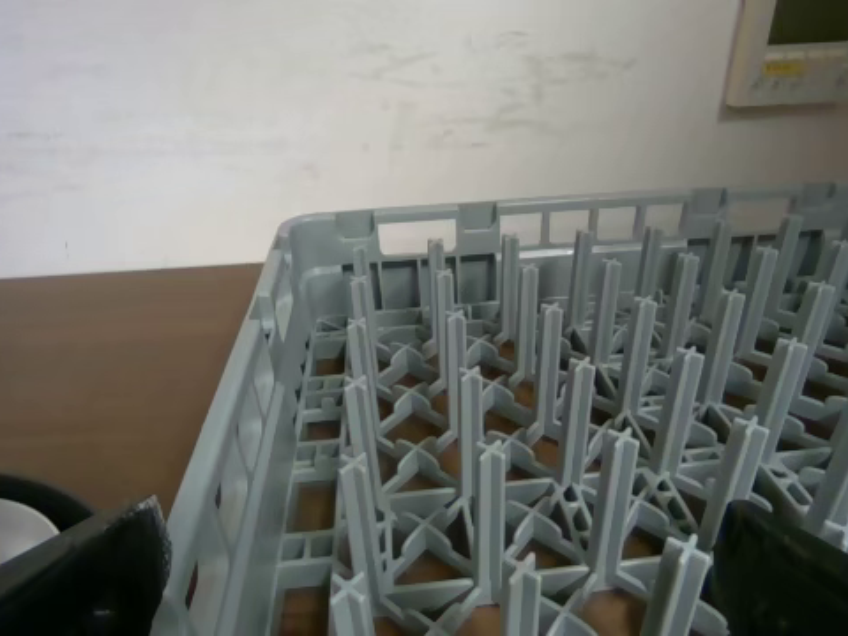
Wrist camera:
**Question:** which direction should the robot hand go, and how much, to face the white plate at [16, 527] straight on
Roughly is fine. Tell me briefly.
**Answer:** I'd say 220 millimeters to the left and 150 millimeters down.

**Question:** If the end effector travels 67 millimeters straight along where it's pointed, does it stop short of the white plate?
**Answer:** yes

